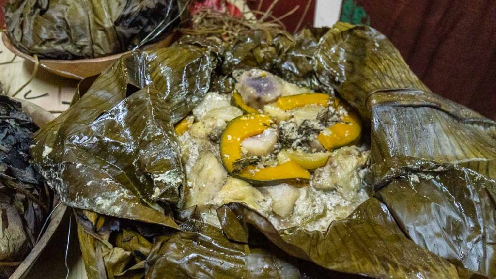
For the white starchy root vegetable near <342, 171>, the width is 6.0 cm.
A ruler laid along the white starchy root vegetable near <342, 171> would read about 8.6 cm.
